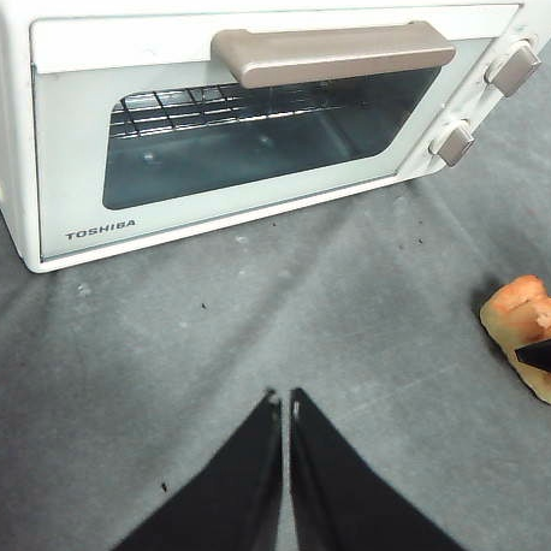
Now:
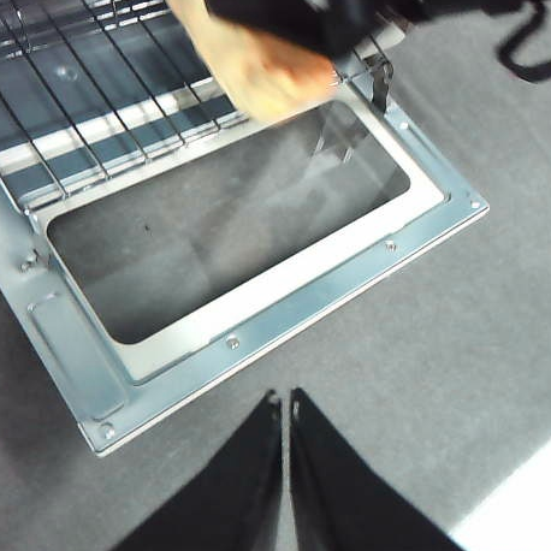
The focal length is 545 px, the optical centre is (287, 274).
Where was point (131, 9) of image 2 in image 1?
[217, 113]
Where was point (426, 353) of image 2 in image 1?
[449, 462]
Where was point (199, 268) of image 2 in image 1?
[248, 352]
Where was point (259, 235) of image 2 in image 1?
[303, 326]
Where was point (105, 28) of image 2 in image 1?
[192, 126]
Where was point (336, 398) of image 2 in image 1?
hidden
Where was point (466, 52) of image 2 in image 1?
[491, 188]
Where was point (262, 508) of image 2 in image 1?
on the gripper
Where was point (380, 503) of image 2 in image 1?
on the gripper
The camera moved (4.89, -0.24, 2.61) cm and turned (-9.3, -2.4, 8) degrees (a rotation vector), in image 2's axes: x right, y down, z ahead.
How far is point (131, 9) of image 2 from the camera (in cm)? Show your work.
Same point in image 1: (217, 113)
Lens distortion: small
Corrected for the turn = (217, 113) rotated by (9.3, 2.4, -8) degrees = (207, 23)
Disparity in x = 207 - 131 = 76 px
Pixels from centre = 207 - 287 = -80 px
Depth = (focal length · move right - pixels from centre · move ahead) / disparity = (545 · 4.89 - (-80) · 2.61) / 76 = (2665.05 - (-208.8)) / 76 = 2873.85 / 76 = 37.8 cm
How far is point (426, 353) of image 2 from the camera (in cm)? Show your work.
Same point in image 1: (449, 462)
Lens distortion: small
Corrected for the turn = (449, 462) rotated by (9.3, 2.4, -8) degrees = (486, 345)
Disparity in x = 486 - 426 = 60 px
Pixels from centre = 486 - 287 = 199 px
Depth = (focal length · move right - pixels from centre · move ahead) / disparity = (545 · 4.89 - 199 · 2.61) / 60 = (2665.05 - 519.39) / 60 = 2145.66 / 60 = 35.8 cm
